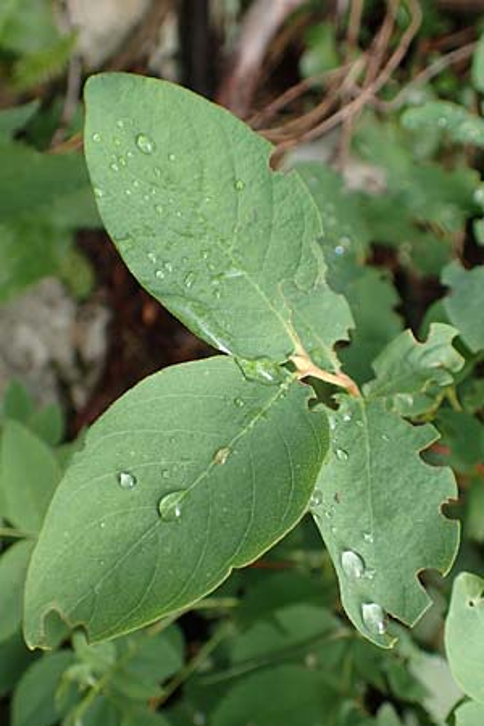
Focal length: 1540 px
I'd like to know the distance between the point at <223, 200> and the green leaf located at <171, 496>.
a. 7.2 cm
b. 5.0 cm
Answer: b
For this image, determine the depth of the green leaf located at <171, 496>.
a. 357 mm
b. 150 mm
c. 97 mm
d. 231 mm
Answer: d
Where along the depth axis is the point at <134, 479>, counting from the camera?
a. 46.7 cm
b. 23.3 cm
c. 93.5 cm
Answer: b
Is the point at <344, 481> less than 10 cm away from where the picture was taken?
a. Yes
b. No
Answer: b
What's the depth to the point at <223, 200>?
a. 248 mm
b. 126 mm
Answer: a
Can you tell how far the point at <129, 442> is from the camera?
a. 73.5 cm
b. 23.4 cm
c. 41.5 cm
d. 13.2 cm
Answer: b
